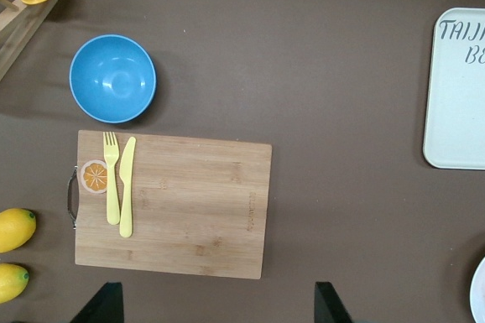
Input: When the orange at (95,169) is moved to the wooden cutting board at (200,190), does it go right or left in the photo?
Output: Right.
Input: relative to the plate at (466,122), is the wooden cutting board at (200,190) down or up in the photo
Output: Down.
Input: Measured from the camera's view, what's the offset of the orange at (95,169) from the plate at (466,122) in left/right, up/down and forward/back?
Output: Left: 636 millimeters / down: 79 millimeters / back: 4 millimeters.
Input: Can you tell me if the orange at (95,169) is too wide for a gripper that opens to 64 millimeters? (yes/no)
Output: No.
